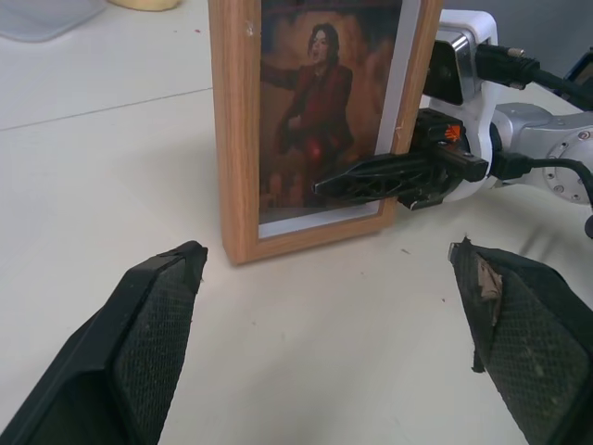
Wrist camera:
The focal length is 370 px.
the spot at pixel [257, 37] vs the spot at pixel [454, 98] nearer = the spot at pixel [257, 37]
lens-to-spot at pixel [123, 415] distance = 6.0 centimetres
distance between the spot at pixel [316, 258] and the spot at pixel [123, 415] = 17.6 centimetres
